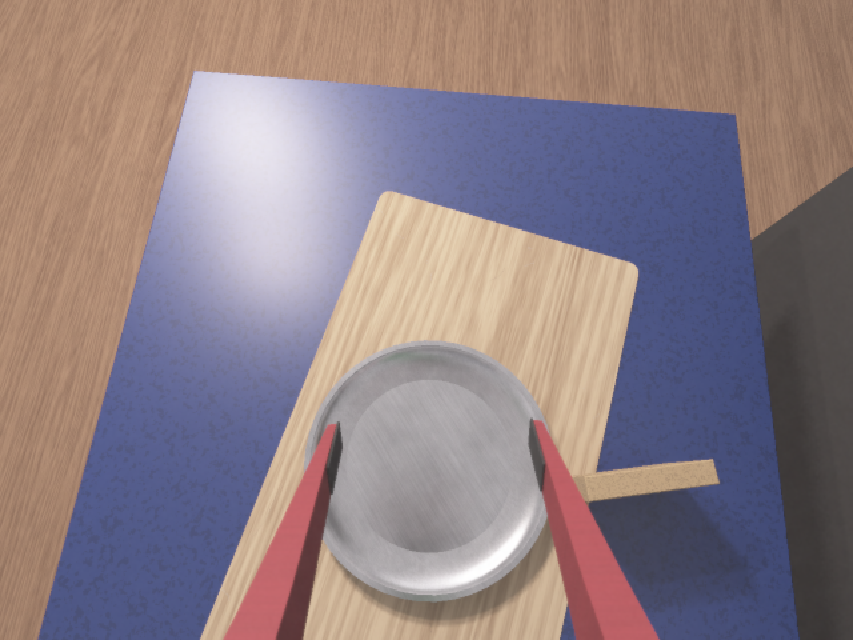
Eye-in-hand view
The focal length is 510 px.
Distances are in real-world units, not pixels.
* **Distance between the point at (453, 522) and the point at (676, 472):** 0.179 m
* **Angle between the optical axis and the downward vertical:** 18 deg
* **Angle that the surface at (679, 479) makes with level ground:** 0 deg
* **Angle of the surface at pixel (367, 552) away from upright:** 70 deg
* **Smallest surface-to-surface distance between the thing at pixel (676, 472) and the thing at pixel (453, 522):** 0.007 m
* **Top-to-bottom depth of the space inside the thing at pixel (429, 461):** 0.016 m
